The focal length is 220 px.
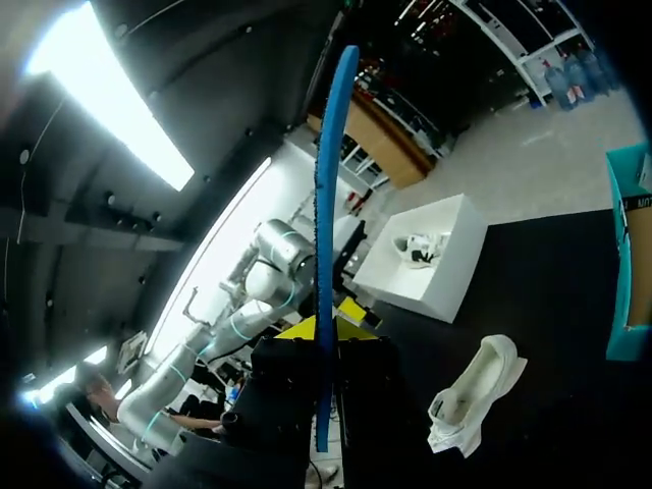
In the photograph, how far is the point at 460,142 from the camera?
255.9cm

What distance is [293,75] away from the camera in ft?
10.420

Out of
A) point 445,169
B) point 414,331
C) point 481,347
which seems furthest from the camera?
point 445,169

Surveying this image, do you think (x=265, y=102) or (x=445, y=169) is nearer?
(x=445, y=169)

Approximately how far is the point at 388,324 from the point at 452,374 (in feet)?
1.050

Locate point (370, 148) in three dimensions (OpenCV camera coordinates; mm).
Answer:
(719, -1557, 3379)

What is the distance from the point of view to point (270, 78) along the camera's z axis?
319.5 centimetres

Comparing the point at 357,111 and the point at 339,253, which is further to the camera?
the point at 357,111

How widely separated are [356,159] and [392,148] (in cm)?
199.6

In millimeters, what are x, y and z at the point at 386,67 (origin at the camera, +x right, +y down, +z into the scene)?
(951, -2790, 2572)

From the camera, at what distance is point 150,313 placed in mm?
3668

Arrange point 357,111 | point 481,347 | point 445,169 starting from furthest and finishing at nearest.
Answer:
point 357,111
point 445,169
point 481,347

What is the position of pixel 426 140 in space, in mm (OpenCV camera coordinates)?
(1540, -1565, 2867)

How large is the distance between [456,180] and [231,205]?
13.989 ft

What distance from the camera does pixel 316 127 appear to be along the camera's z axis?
455.5cm

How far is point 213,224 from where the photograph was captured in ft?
14.080

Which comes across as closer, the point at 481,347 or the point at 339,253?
the point at 481,347

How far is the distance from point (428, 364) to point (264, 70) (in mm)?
4321

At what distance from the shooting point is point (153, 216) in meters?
2.878

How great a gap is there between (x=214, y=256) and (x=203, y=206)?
1.146 meters

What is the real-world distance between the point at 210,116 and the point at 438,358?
3.965 meters

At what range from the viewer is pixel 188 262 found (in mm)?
4072

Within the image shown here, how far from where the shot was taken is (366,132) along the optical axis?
3.143 meters
